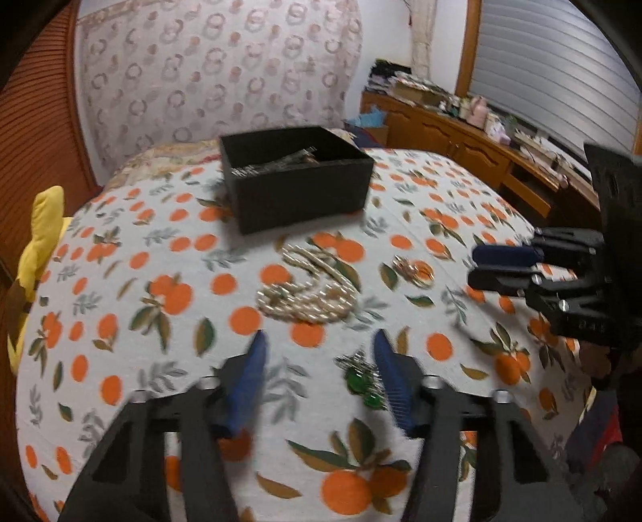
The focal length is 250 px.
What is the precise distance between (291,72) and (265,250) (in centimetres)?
208.9

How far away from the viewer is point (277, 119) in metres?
1.791

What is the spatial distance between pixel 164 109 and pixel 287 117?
3.455 feet

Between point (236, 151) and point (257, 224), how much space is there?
0.124 meters

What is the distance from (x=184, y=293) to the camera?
16.1cm

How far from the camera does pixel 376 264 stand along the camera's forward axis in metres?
0.197

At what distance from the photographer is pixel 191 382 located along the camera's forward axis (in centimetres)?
11.9

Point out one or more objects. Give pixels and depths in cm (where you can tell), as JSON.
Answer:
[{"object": "pearl necklace", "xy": [309, 289]}, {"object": "yellow plush toy", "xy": [34, 249]}, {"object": "black box", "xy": [295, 177], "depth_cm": 18.5}, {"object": "cluttered wooden cabinet", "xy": [474, 141], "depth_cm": 110.4}, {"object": "gold ring", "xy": [413, 269]}]

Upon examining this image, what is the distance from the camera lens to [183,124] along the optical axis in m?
1.478

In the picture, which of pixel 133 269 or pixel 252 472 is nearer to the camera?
pixel 252 472

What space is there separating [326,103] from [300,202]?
7.040 ft

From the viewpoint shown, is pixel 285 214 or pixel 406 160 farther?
pixel 406 160

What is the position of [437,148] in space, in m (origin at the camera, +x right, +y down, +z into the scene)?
(0.784, -0.836, 1.368)

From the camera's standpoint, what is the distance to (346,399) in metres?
0.124

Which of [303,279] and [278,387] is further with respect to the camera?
[303,279]

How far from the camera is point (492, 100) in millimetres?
1160

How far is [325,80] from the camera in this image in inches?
64.29

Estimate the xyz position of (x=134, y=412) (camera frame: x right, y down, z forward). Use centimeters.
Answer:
(-6.0, 4.5, 5.3)
